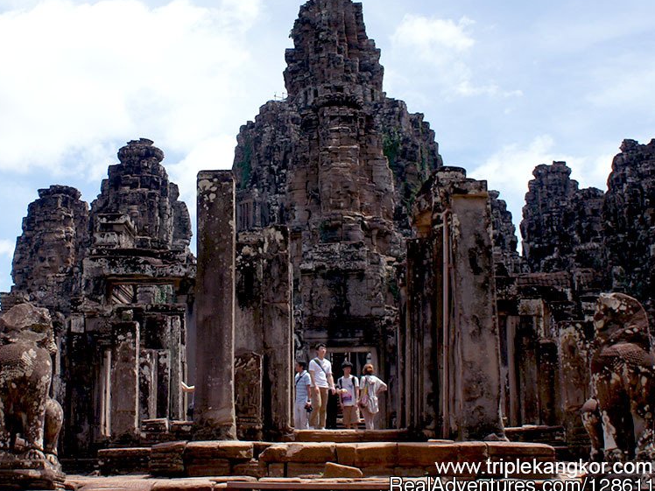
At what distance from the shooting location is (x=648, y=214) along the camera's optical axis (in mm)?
40678

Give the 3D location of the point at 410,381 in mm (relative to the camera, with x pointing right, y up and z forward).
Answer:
(1371, -2248, 16455)

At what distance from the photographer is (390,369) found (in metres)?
30.0

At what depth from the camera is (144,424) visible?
19877mm

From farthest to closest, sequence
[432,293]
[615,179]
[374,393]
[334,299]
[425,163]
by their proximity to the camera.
[425,163], [615,179], [334,299], [374,393], [432,293]

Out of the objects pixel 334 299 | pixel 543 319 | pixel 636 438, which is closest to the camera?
pixel 636 438

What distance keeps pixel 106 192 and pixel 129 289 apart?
1939cm

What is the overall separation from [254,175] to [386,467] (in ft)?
152

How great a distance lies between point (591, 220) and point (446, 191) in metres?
41.8

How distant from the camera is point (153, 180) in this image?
54.5 metres

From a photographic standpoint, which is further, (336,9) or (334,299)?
(336,9)

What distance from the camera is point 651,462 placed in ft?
34.3

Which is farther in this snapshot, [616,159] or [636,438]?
[616,159]

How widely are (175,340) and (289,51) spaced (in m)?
36.5

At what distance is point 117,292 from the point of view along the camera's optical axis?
3329 cm

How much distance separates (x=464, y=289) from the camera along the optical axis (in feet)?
44.7

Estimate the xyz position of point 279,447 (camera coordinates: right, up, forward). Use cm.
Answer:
(-61, -257, 1262)

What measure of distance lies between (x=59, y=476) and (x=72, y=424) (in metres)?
11.3

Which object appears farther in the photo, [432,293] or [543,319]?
[543,319]

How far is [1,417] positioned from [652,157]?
133 feet

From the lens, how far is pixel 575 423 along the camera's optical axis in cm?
1735

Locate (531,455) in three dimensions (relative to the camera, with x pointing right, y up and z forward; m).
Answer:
(2.53, -2.60, 12.29)

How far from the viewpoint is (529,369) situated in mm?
22785
